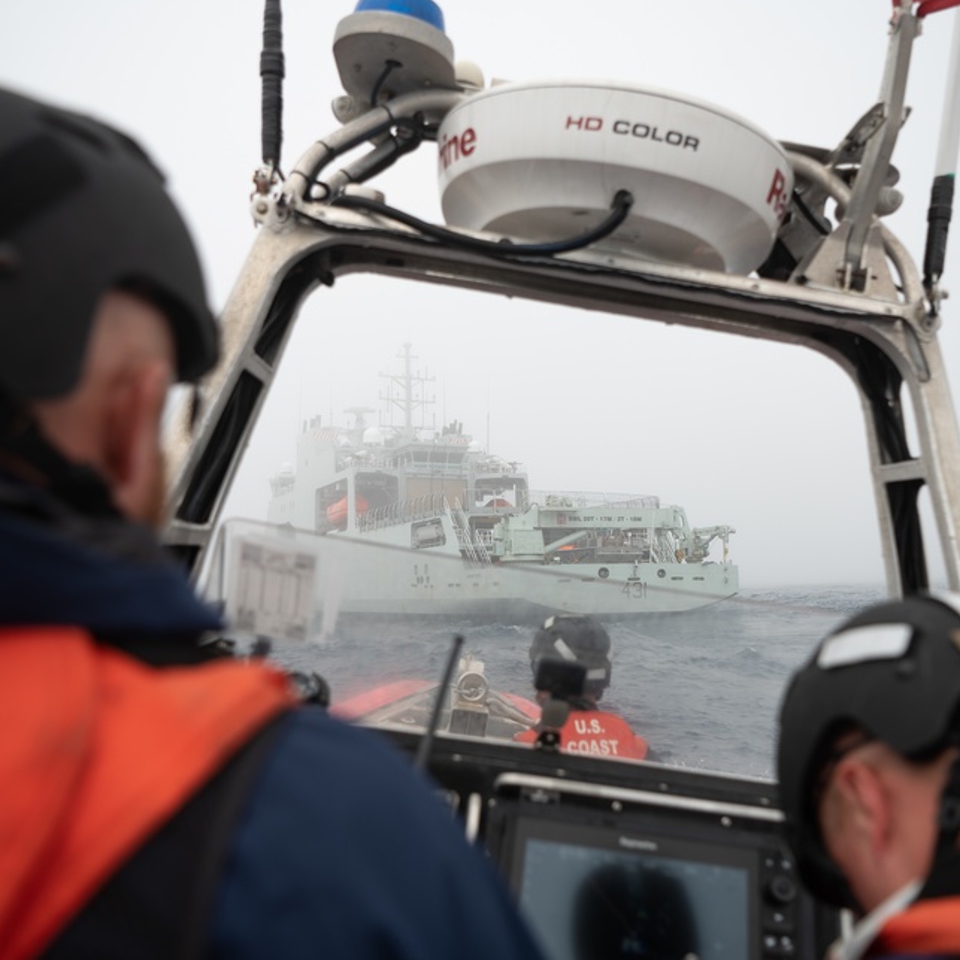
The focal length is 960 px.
Question: distance camera the black cable at column 493, row 245
Tell me briefly.
Answer: Somewhere near 1.39m.

Question: Report the longest visible dimension of the white radome. Tell me briefly.
Answer: 0.50m.

Question: For the helmet at column 915, row 700 and the white radome, which is farther from the camera? Tell me briefly.
Answer: Probably the white radome.

Question: Does a 0.034m opening suffice to grasp the black cable at column 493, row 245 across its width?
Answer: yep

